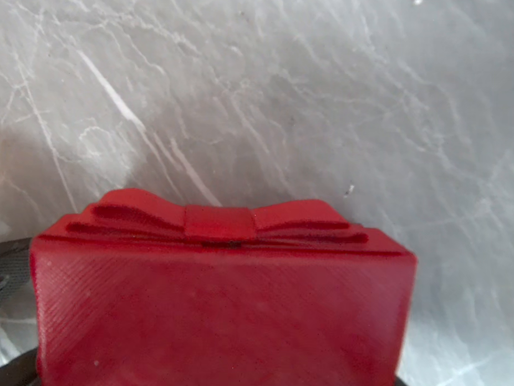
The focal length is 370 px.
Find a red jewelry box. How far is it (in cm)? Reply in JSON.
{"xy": [222, 321], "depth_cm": 8.2}
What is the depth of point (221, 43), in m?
0.12
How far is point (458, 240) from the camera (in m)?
0.11
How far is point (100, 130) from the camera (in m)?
0.13
